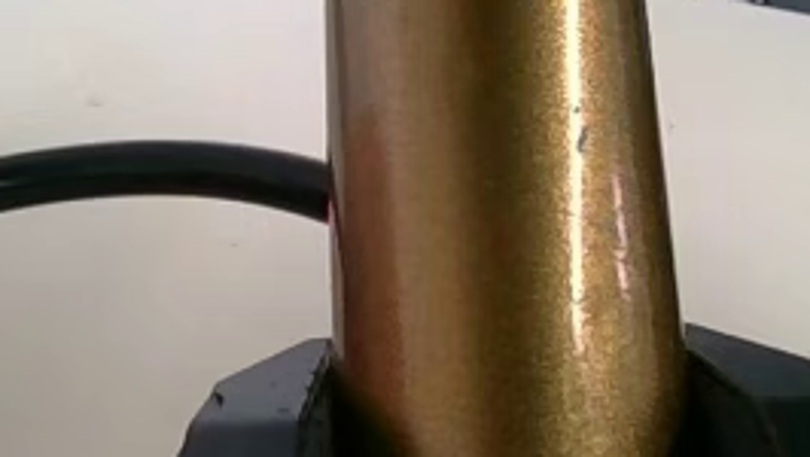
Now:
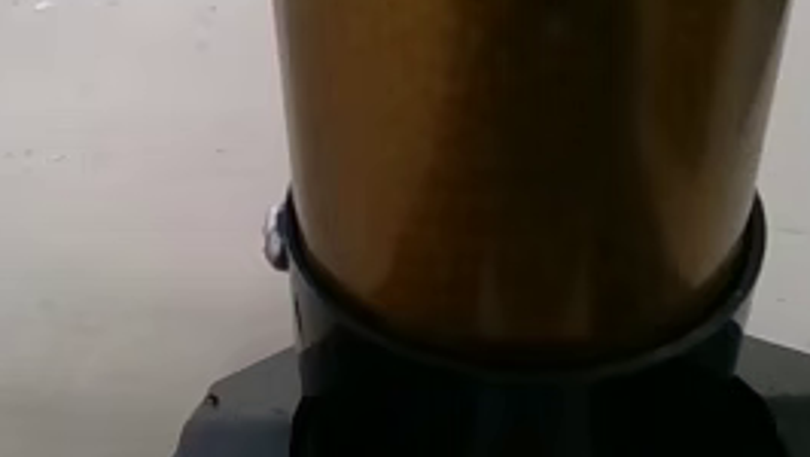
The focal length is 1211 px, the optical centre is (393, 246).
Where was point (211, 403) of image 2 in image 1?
on the gripper
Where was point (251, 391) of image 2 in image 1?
on the gripper
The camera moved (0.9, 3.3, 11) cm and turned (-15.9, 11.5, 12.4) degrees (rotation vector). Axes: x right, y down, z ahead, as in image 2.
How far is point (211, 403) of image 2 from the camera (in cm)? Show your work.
Match in image 1: it moves with the camera, so can't triangulate
Estimated depth ≈ 7.8 cm
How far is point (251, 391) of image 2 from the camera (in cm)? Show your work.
Match in image 1: it moves with the camera, so can't triangulate
Estimated depth ≈ 7.9 cm
